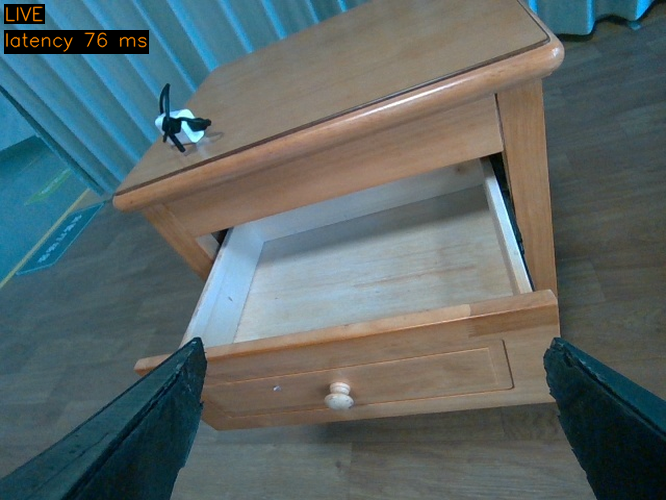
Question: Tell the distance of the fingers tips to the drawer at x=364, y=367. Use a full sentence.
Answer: From the end effector fingertips to the drawer at x=364, y=367 it is 258 millimetres.

